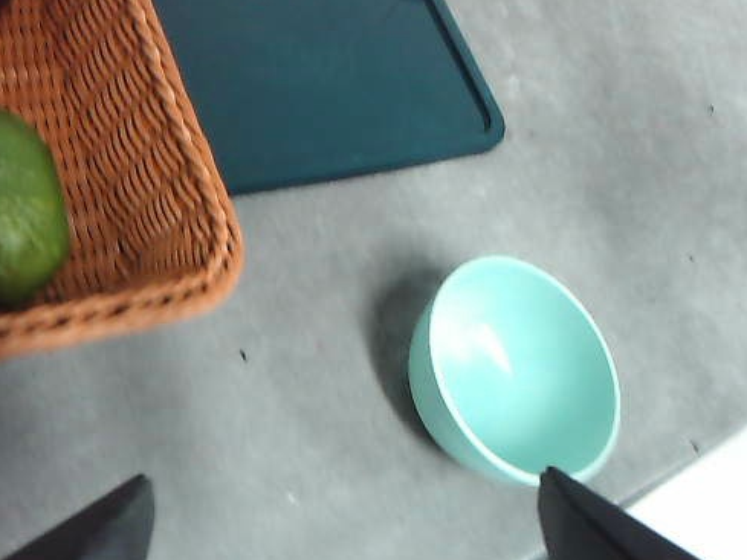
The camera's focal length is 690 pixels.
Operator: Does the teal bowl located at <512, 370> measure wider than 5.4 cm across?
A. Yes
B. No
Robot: A. Yes
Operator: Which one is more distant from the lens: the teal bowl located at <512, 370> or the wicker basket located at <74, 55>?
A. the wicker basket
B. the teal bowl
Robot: B. the teal bowl
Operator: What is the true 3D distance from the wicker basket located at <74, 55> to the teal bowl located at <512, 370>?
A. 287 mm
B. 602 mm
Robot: A. 287 mm
